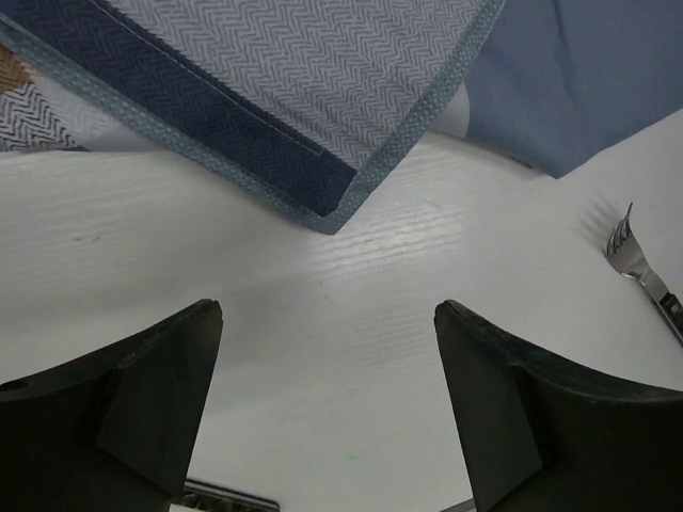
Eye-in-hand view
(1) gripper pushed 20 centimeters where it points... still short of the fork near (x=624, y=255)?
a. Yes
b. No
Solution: b.
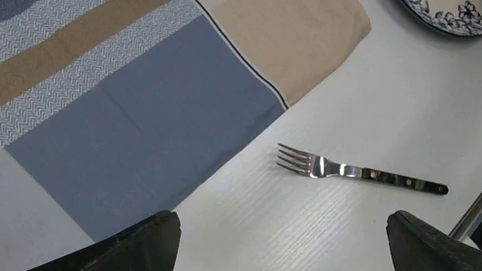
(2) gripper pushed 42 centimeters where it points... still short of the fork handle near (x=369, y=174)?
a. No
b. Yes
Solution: a.
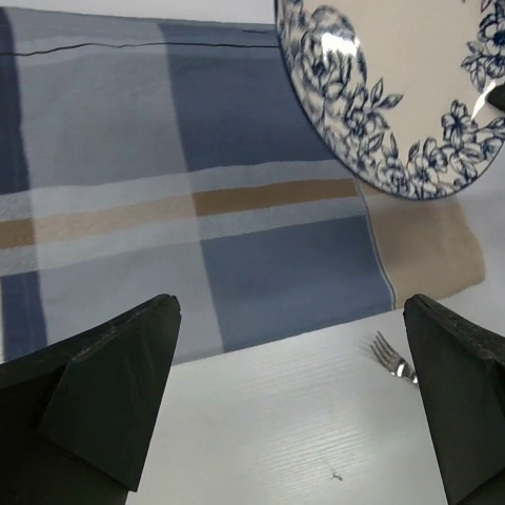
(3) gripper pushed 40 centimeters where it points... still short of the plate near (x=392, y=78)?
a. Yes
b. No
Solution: b.
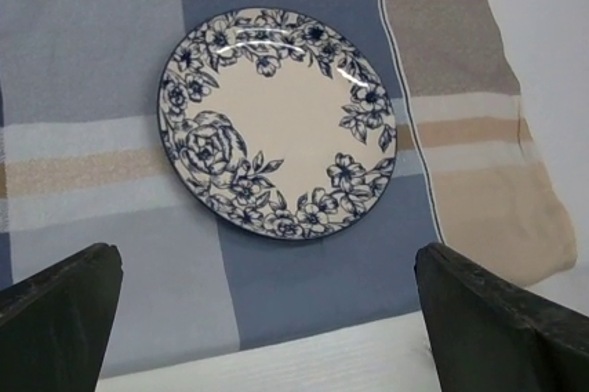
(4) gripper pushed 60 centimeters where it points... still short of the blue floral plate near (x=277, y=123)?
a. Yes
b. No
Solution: b.
